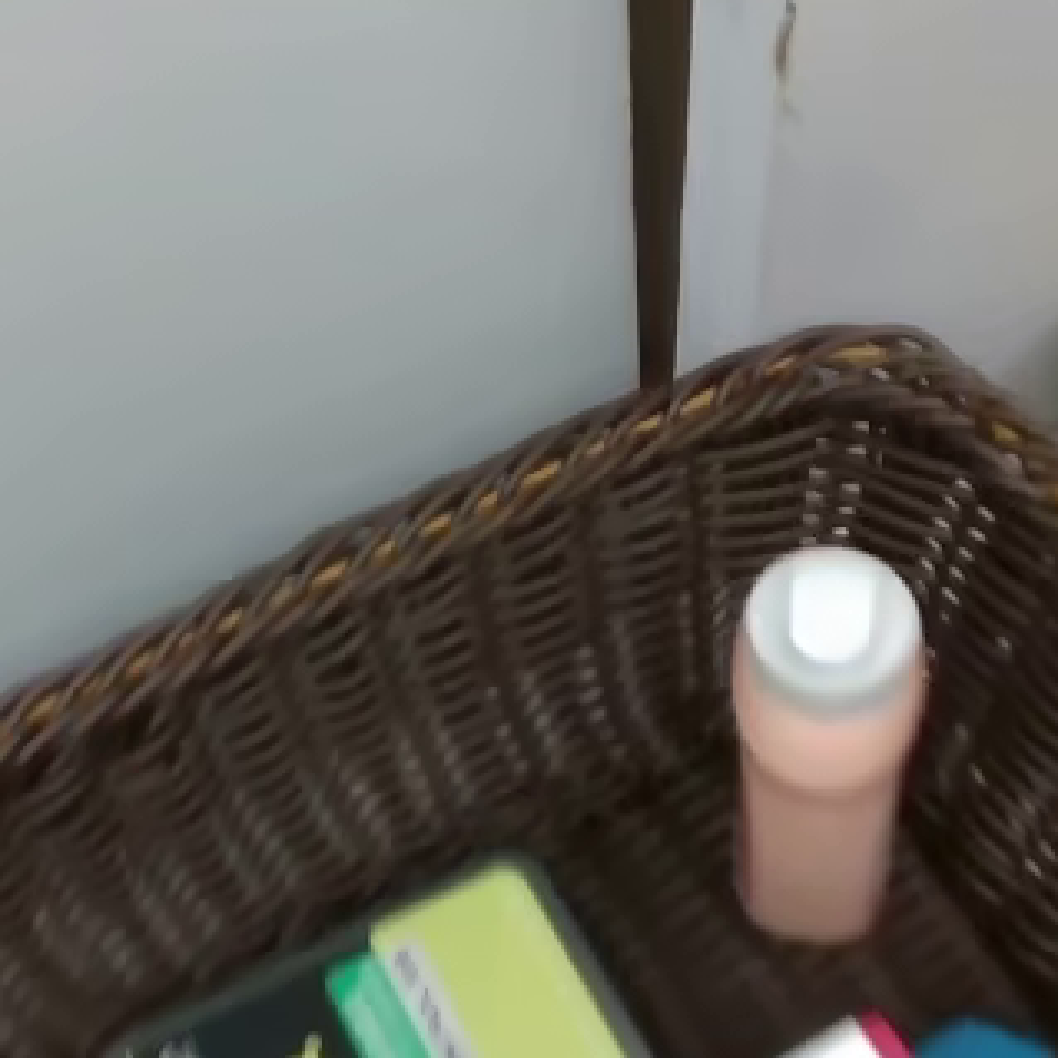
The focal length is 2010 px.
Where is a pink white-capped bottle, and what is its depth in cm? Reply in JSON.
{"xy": [827, 678], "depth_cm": 33.8}
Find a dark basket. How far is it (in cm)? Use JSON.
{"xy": [489, 661], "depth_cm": 41.4}
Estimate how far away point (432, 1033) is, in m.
0.389
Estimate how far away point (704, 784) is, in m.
0.450
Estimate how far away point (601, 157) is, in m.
0.386
